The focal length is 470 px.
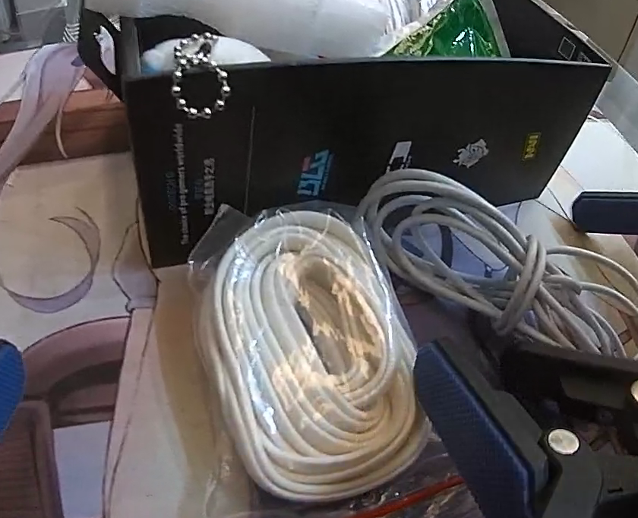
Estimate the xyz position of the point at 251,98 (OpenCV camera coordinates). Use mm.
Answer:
(-15, -38, 104)

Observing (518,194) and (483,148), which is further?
(518,194)

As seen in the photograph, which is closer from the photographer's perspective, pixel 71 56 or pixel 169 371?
pixel 169 371

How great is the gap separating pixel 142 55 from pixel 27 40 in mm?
184

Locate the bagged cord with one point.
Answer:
[315,348]

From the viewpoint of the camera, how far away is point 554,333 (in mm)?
144

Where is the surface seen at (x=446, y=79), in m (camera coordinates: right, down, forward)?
(0.038, -0.049, 0.122)

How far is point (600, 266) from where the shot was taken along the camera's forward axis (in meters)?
0.187

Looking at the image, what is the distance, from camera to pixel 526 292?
0.133 meters

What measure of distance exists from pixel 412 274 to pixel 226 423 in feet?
0.243

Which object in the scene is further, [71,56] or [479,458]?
[71,56]

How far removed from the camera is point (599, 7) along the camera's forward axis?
0.614 m

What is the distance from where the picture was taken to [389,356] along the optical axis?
0.122 meters

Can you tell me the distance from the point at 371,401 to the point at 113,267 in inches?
3.62

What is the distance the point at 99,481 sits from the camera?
4.13 inches

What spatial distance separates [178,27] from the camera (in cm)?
11.4

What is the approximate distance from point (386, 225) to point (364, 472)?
77mm

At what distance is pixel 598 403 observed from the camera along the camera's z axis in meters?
0.107
